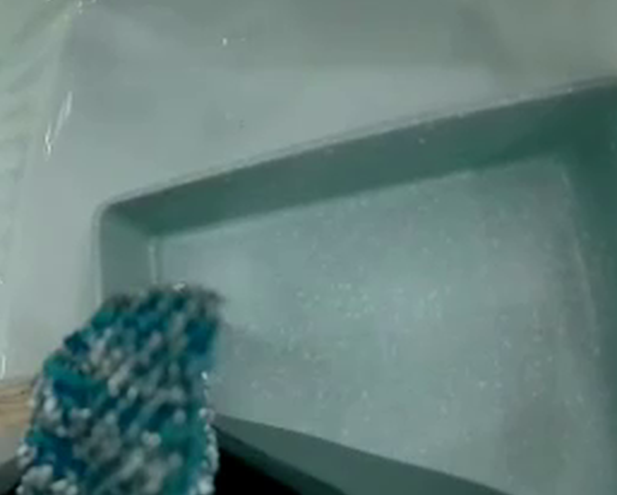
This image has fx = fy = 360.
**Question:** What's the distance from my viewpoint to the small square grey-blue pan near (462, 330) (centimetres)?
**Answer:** 13.1 cm

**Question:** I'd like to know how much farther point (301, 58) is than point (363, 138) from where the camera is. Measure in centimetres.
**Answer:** 4.5 cm

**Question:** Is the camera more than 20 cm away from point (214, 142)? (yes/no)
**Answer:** No

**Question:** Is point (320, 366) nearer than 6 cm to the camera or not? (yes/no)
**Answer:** No

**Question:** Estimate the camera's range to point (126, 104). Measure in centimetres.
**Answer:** 13.5 cm

